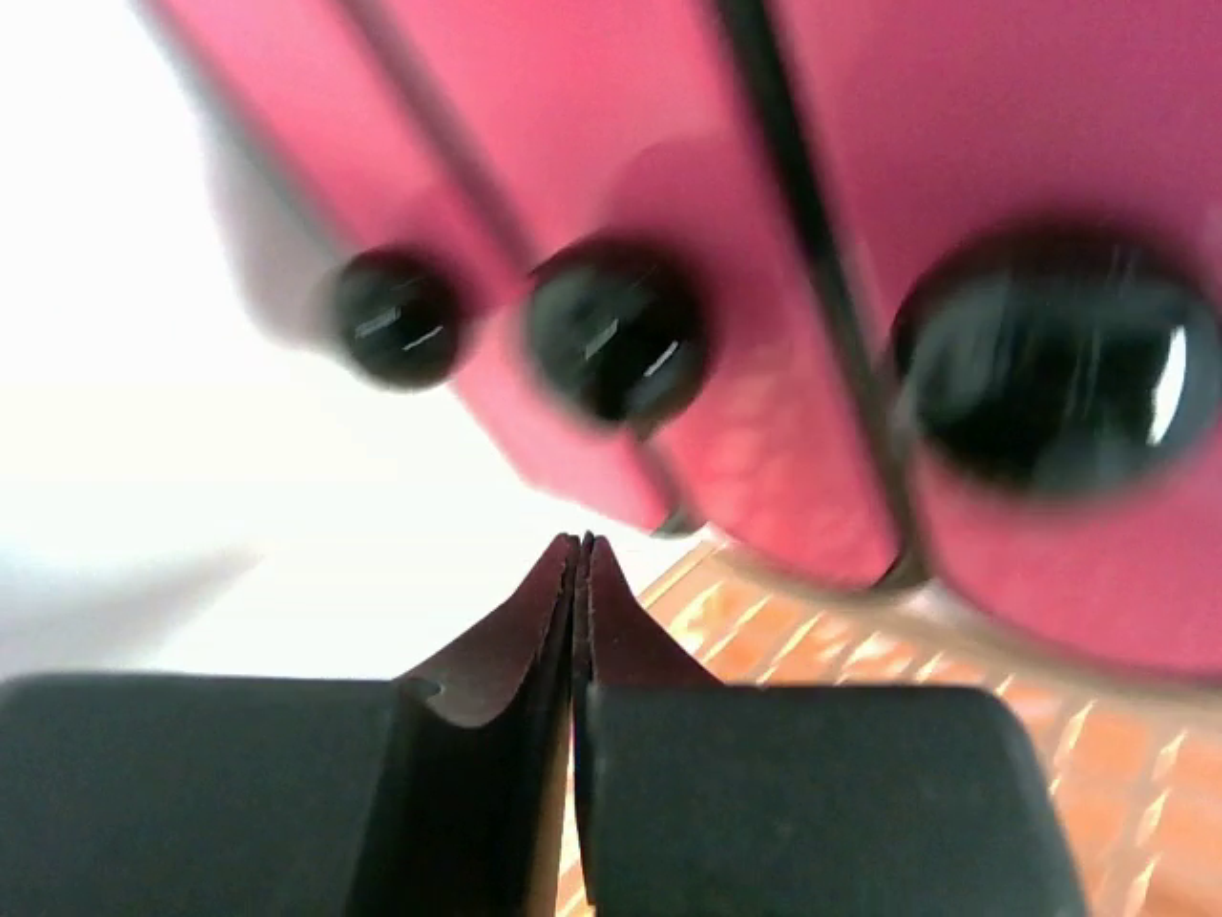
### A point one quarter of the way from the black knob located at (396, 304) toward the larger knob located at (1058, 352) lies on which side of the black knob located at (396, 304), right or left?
right

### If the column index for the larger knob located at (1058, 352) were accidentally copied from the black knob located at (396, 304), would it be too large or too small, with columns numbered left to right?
too small

